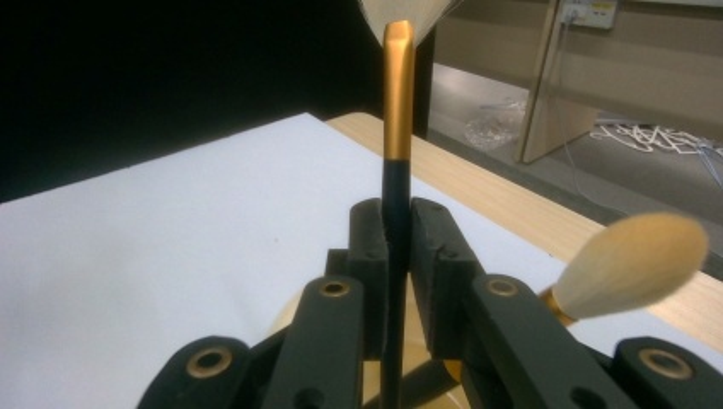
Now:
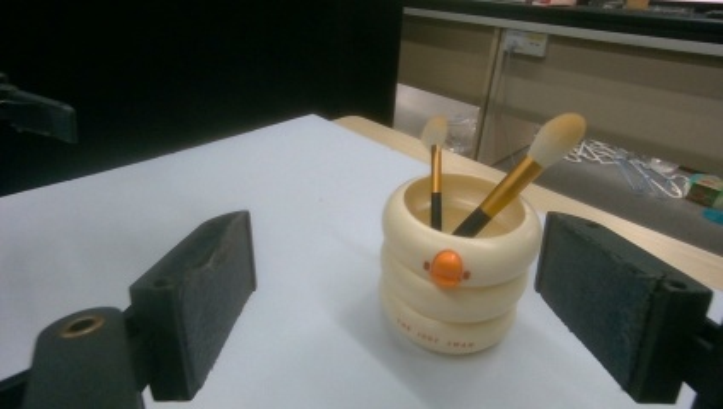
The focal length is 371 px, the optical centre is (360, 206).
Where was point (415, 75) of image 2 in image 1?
[457, 55]
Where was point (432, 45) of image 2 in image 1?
[477, 20]
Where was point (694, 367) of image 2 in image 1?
on the gripper
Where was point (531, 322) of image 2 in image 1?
out of view
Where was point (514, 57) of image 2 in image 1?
[573, 29]
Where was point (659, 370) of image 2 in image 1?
on the gripper
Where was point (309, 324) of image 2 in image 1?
out of view
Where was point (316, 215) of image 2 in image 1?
[258, 266]
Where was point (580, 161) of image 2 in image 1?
[652, 150]
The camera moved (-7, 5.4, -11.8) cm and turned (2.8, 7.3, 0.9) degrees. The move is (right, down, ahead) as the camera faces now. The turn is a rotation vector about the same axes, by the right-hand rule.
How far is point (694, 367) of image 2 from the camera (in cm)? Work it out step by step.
In image 1: it moves with the camera, so can't triangulate
Estimated depth ≈ 6.5 cm
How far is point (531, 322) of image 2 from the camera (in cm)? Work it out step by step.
In image 1: out of view, so can't triangulate
Estimated depth ≈ 28.3 cm
